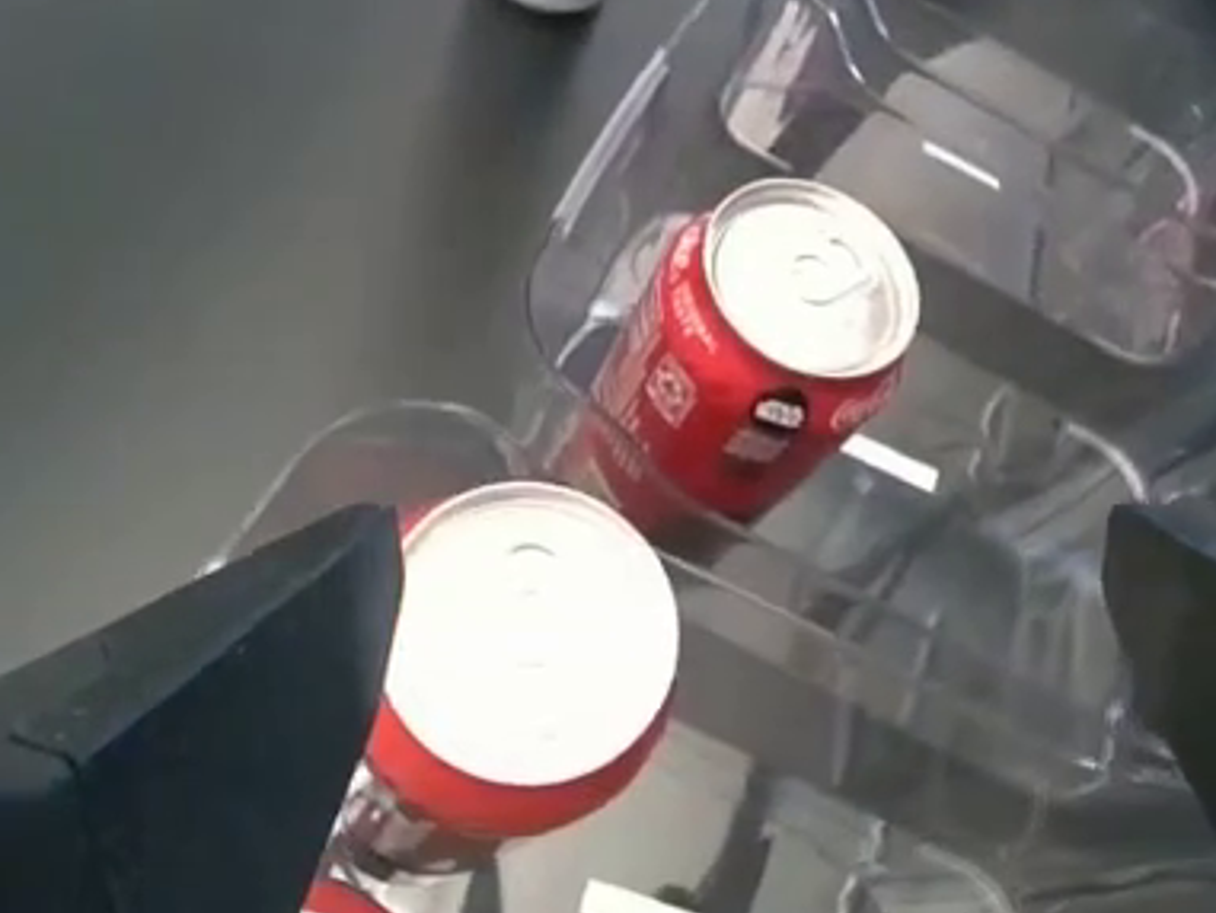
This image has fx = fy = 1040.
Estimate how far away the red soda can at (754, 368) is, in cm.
24.8
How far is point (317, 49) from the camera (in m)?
0.39
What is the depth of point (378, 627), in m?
0.10
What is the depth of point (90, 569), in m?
0.28
